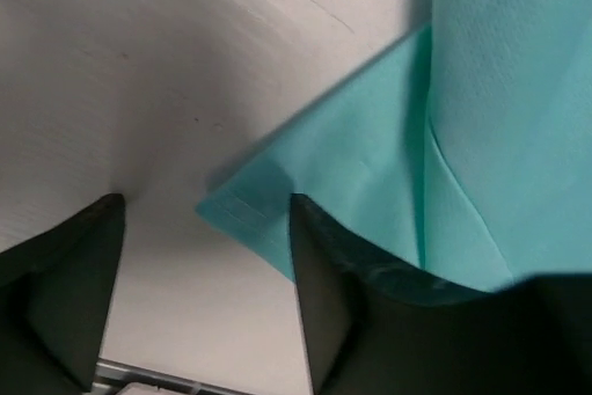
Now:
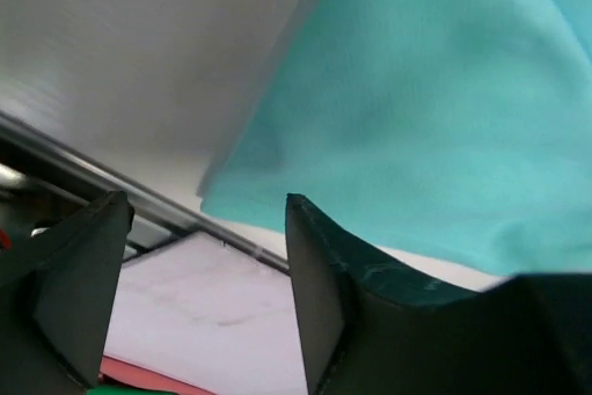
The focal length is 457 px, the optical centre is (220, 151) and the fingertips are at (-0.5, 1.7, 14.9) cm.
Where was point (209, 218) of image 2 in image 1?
[139, 366]
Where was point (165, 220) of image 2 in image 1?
[101, 377]
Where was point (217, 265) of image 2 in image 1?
out of view
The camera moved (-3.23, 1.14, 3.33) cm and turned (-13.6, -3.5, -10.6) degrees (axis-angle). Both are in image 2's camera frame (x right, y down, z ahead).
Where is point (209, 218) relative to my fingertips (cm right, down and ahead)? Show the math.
Same point in image 1: (139, 366)
Lens distortion: small
With the camera's turn undone = (139, 366) rotated by (13.6, 3.5, 10.6) degrees = (147, 230)
Parallax in x = 147 - 209 = -62 px
Pixels from centre = 147 - 220 = -73 px
Depth = (focal length * move right - pixels from centre * move ahead) / parallax = (457 * (-3.23) - (-73) * 3.33) / (-62) = (-1476.11 - (-243.09)) / (-62) = -1233.02 / (-62) = 19.9 cm
Right of the camera = (x - centre x) * depth / focal length = (209 - 220) * 19.9 / 457 = -0.5 cm
Down from the camera = (y - centre y) * depth / focal length = (218 - 151) * 19.9 / 457 = 2.9 cm
Offset = (right, down, depth) - fingertips = (-0.5, 2.9, 19.9) - (-0.5, 1.7, 14.9) = (0.0, 1.2, 5.0) cm
Between the fingers? no
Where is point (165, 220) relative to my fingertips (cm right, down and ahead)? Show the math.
Same point in image 1: (101, 377)
Lens distortion: small
With the camera's turn undone = (101, 377) rotated by (13.6, 3.5, 10.6) degrees = (112, 232)
Parallax in x = 112 - 165 = -53 px
Pixels from centre = 112 - 220 = -108 px
Depth = (focal length * move right - pixels from centre * move ahead) / parallax = (457 * (-3.23) - (-108) * 3.33) / (-53) = (-1476.11 - (-359.64)) / (-53) = -1116.47 / (-53) = 21.1 cm
Right of the camera = (x - centre x) * depth / focal length = (165 - 220) * 21.1 / 457 = -2.5 cm
Down from the camera = (y - centre y) * depth / focal length = (220 - 151) * 21.1 / 457 = 3.2 cm
Offset = (right, down, depth) - fingertips = (-2.5, 3.2, 21.1) - (-0.5, 1.7, 14.9) = (-2.0, 1.5, 6.2) cm
Between the fingers? no
